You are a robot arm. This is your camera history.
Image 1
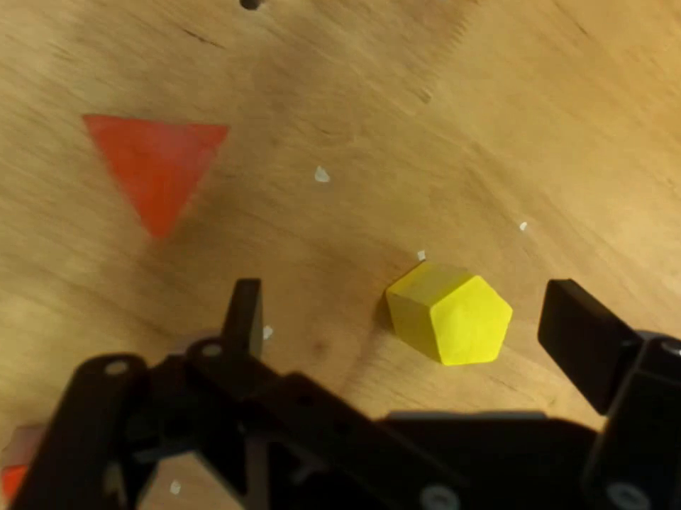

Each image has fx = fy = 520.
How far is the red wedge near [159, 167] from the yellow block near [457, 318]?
About 136 mm apart.

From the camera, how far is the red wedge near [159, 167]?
About 205 mm.

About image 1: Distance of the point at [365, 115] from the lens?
Maybe 235 mm.

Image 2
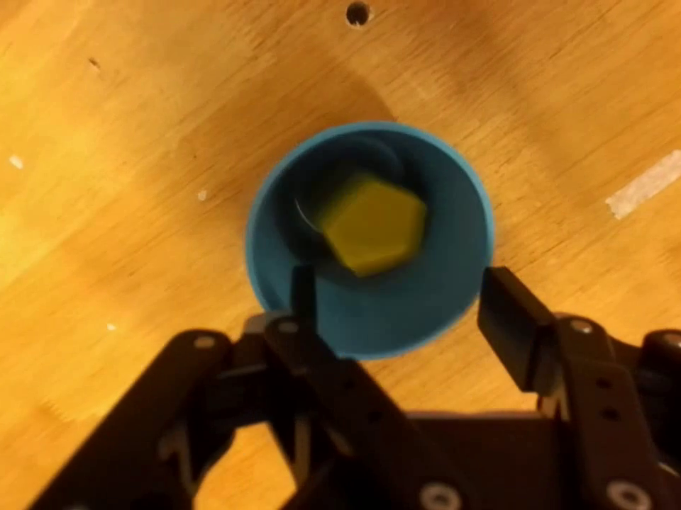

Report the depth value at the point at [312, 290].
Roughly 146 mm.

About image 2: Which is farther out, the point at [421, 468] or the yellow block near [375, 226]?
The yellow block near [375, 226] is more distant.

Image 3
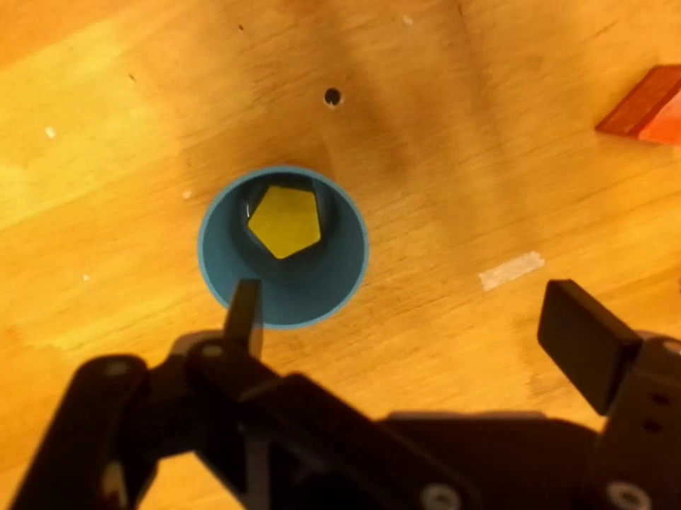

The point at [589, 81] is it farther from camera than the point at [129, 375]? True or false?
True.

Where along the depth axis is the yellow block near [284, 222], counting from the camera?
It's about 313 mm away.

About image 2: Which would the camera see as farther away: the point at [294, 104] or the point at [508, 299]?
It's the point at [294, 104].

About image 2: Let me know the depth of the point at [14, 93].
Roughly 230 mm from the viewpoint.

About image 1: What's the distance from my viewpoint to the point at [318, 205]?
Depth: 231 mm.

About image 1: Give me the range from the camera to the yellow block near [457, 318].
Approximately 217 mm.

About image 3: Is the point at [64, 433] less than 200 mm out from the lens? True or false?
True.

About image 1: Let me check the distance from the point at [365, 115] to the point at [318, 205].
About 46 mm.

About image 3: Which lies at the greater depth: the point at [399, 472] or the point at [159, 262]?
That's the point at [159, 262].

